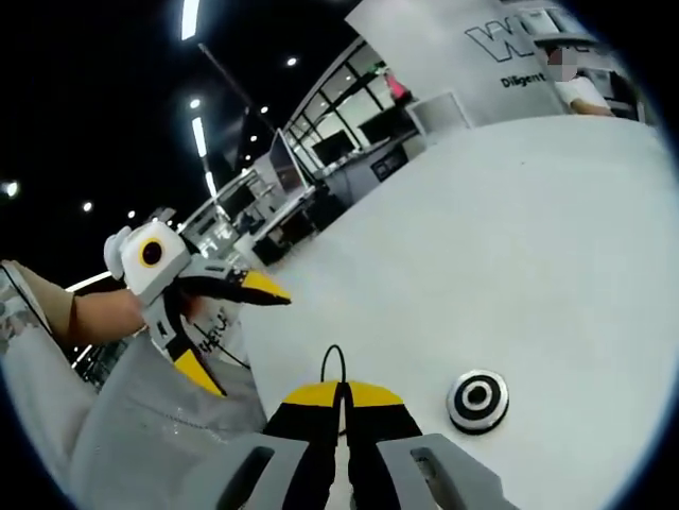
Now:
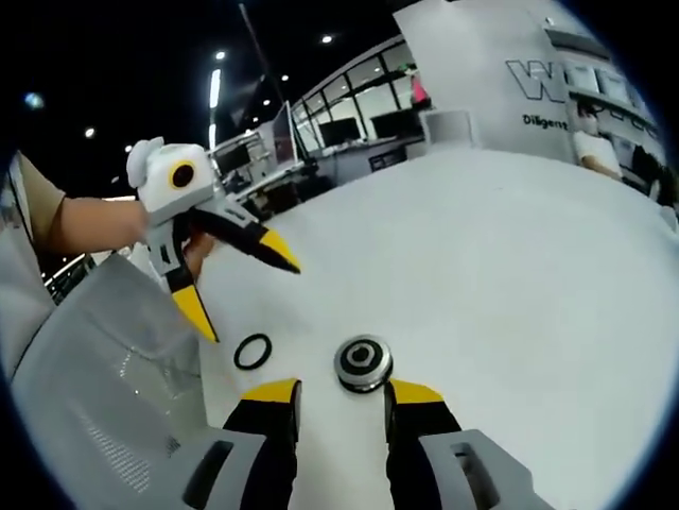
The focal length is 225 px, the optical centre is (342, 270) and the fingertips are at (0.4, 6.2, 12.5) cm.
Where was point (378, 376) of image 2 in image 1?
[499, 411]
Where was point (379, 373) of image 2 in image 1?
[500, 411]
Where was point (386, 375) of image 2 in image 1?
[504, 407]
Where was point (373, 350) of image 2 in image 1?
[490, 386]
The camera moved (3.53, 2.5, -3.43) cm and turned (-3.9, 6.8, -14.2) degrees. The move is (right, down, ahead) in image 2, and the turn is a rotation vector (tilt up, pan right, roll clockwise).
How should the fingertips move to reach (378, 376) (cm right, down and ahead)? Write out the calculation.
Match in image 1: (499, 411)
Lens distortion: too large to triangulate
Estimated depth ≈ 13.9 cm
Right of the camera ≈ 2.5 cm
Down from the camera ≈ 7.2 cm
From the fingertips = (right, down, depth) - fingertips = (2.5, 7.2, 13.9) - (0.4, 6.2, 12.5) = (2.1, 1.0, 1.4) cm
Between the fingers? maybe
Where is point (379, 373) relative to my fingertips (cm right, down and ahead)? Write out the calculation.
Match in image 1: (500, 411)
Lens distortion: too large to triangulate
Estimated depth ≈ 13.9 cm
Right of the camera ≈ 2.5 cm
Down from the camera ≈ 7.0 cm
From the fingertips = (right, down, depth) - fingertips = (2.5, 7.0, 13.9) - (0.4, 6.2, 12.5) = (2.1, 0.8, 1.4) cm
Between the fingers? maybe
